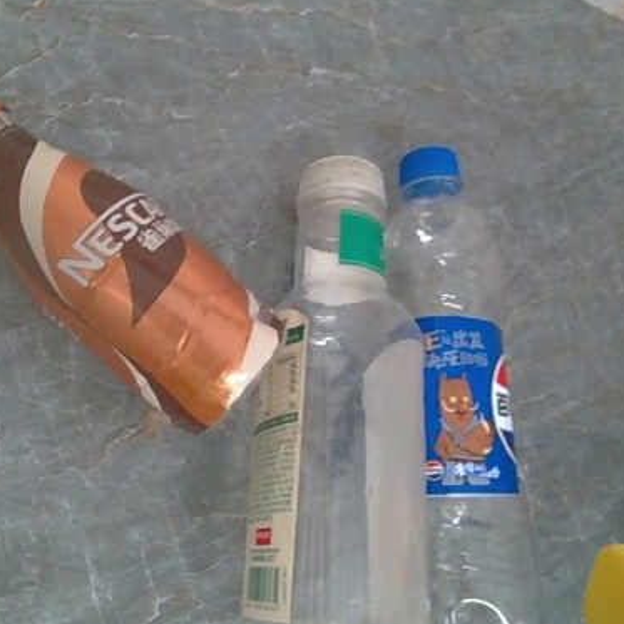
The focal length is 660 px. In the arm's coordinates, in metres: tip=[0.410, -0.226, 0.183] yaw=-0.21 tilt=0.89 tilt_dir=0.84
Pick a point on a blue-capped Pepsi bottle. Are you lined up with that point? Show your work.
Blue-capped Pepsi bottle: at (460, 430)
Going straight down, the gripper lands at: (18, 545)
Error right in the image ≈ 0.164 m
Error up in the image ≈ 0.044 m
Image right, in the arm's axes = (cos(yaw), sin(yaw)) = (cos(-0.21), sin(-0.21)) = (0.978, -0.208)
Image up, in the arm's axes = (-sin(yaw), cos(yaw)) = (0.208, 0.978)
Move = error right × image right + error up × image up = 0.164 × (0.978, -0.208) + 0.044 × (0.208, 0.978) = (0.170, 0.009) m
New position = tip + move = (0.410, -0.226) + (0.170, 0.009) = (0.580, -0.217) m
Distance to move = √(0.170² + 0.009²) = 0.170 m
Lined up (within 0.02 m)? 0.170 ≥ 0.02, so no
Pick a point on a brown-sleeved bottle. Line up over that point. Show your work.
Brown-sleeved bottle: at (101, 271)
Going straight down, the gripper lands at: (18, 545)
Error right in the image ≈ 0.008 m
Error up in the image ≈ 0.087 m
Image right, in the arm's axes = (cos(yaw), sin(yaw)) = (cos(-0.21), sin(-0.21)) = (0.978, -0.208)
Image up, in the arm's axes = (-sin(yaw), cos(yaw)) = (0.208, 0.978)
Move = error right × image right + error up × image up = 0.008 × (0.978, -0.208) + 0.087 × (0.208, 0.978) = (0.026, 0.083) m
New position = tip + move = (0.410, -0.226) + (0.026, 0.083) = (0.436, -0.143) m
Distance to move = √(0.026² + 0.083²) = 0.087 m
Lined up before moving (within 0.02 m)? 0.087 ≥ 0.02, so no
